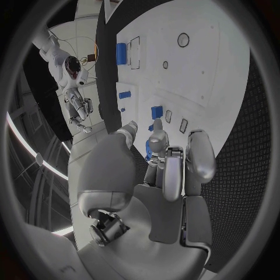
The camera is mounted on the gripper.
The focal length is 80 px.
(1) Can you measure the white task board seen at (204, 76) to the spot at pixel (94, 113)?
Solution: 204.0cm
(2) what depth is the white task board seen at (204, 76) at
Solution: 7.7cm
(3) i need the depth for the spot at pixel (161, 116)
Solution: 16.7cm
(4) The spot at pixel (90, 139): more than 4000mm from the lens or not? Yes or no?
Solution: no
